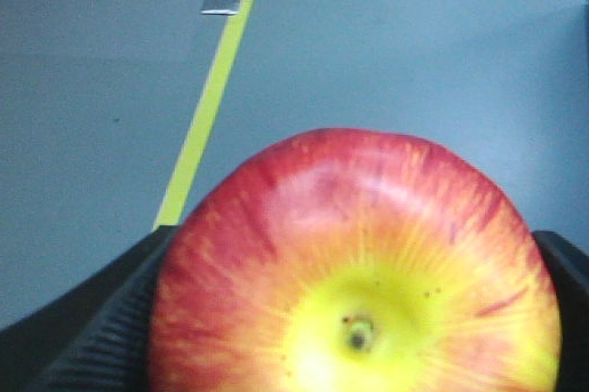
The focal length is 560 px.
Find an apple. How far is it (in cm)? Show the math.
Location: (357, 277)
Endpoints: (159, 274), (548, 274)
Size in pixels = 548 - 159 = 389 px
True size ≈ 6.9 cm
Distance = focal length · true size / size in pixels = 560 · 6.9 / 389 = 9.9 cm
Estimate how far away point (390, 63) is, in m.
1.486
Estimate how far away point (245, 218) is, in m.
0.097
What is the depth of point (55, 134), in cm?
150.1
